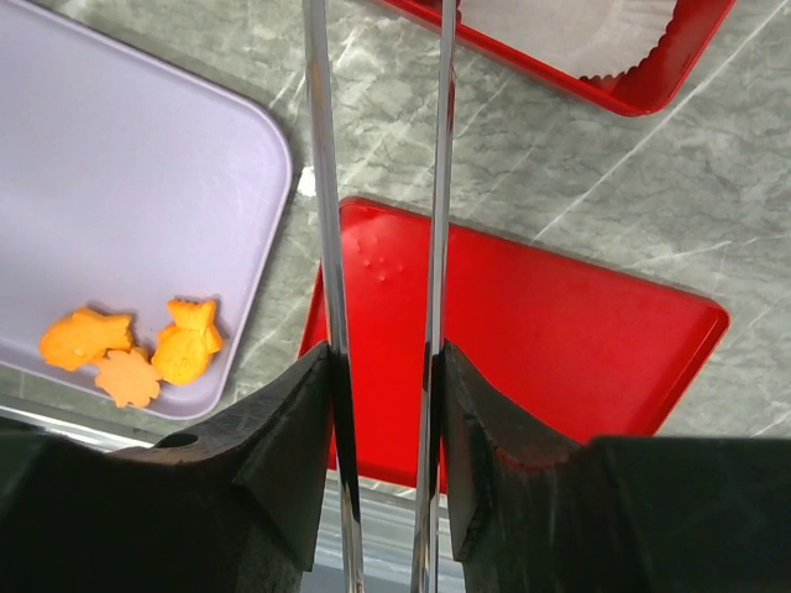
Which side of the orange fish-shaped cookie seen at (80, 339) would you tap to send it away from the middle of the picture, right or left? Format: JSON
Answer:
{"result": "right"}
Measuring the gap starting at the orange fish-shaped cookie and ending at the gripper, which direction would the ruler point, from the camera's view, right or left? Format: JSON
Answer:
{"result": "right"}
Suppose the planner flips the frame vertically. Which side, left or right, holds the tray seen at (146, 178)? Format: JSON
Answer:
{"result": "left"}
